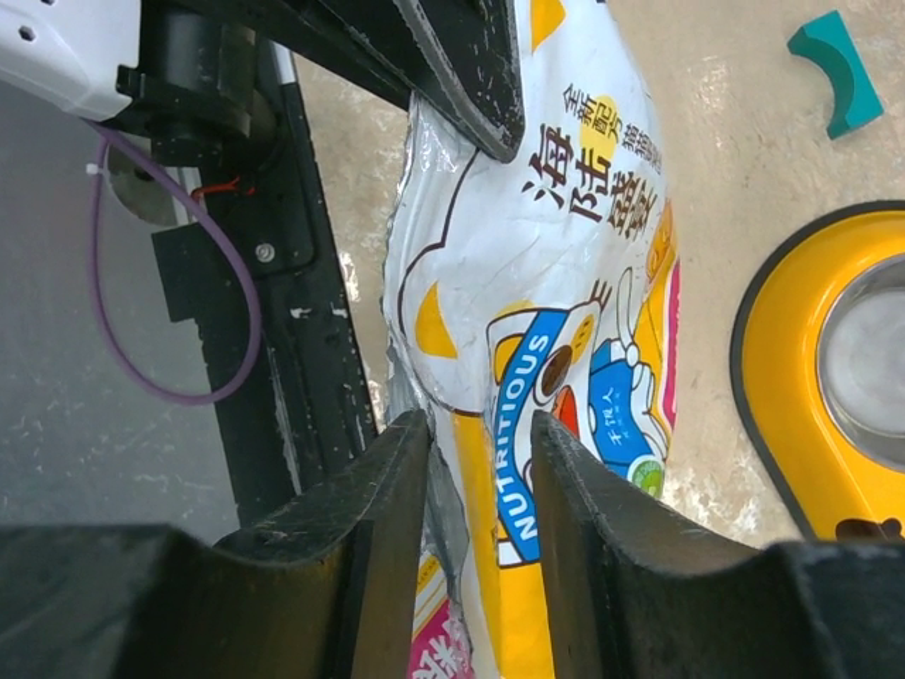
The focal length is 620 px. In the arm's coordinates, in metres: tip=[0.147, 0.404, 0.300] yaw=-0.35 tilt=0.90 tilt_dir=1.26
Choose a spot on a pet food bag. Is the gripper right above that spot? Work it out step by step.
Pet food bag: at (532, 272)
Going straight down, the gripper lands at: (479, 450)
Offset right in the image ~ 0.015 m
Offset up in the image ~ 0.051 m
Image right, in the arm's axes = (cos(yaw), sin(yaw)) = (cos(-0.35), sin(-0.35)) = (0.939, -0.343)
Image up, in the arm's axes = (-sin(yaw), cos(yaw)) = (0.343, 0.939)
Move = offset right * image right + offset up * image up = 0.015 * (0.939, -0.343) + 0.051 * (0.343, 0.939) = (0.032, 0.043) m
Target = tip + move = (0.147, 0.404) + (0.032, 0.043) = (0.179, 0.447) m
Length of the move = sqrt(0.032**2 + 0.043**2) = 0.054 m
Lined up (within 0.02 m)? 0.054 >= 0.02, so no
